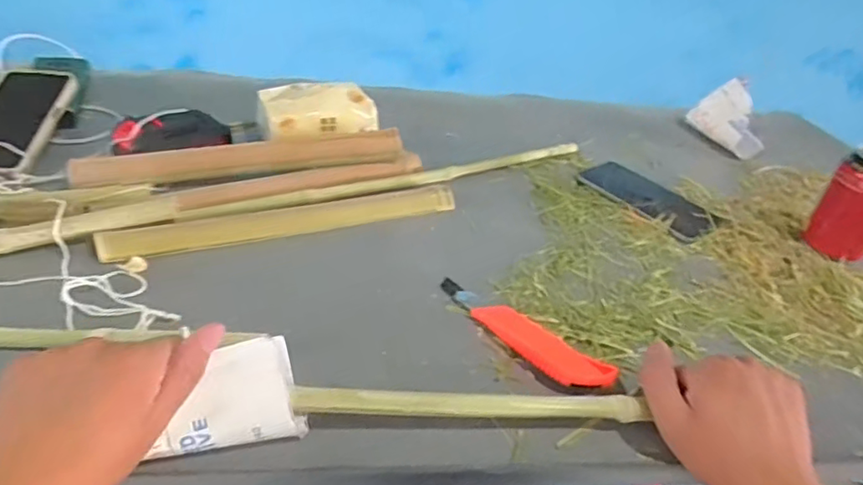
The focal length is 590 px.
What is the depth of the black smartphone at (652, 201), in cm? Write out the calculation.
Edges: (592, 166), (707, 232)
Real size parallel to the image plane ≈ 15.5 cm
Size in the image = √((707 − 592)² + (232 − 166)²) = 133 px
Distance = focal length × real size / size in the image = 590 × 15.5 / 133 = 68.8 cm
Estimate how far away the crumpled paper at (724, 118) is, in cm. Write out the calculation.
Edges: (710, 93), (757, 155)
Real size parallel to the image plane ≈ 11.4 cm
Size in the image = √((757 − 710)² + (155 − 93)²) = 78 px
Distance = focal length × real size / size in the image = 590 × 11.4 / 78 = 86.2 cm
